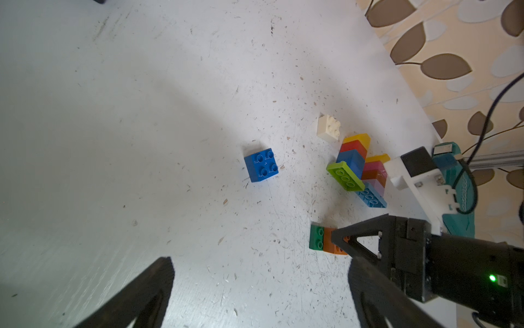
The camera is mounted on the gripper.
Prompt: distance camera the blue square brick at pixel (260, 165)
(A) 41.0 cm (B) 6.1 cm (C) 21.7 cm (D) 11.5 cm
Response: C

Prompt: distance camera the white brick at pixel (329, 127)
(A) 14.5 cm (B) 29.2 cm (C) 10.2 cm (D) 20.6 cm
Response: B

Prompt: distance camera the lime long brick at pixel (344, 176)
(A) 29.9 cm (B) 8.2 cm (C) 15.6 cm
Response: A

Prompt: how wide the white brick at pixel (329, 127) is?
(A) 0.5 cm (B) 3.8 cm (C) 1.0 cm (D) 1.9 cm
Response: B

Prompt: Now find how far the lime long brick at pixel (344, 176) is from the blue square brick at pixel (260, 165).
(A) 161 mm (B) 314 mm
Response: A

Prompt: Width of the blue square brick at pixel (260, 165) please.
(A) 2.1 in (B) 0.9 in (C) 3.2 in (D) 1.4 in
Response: D

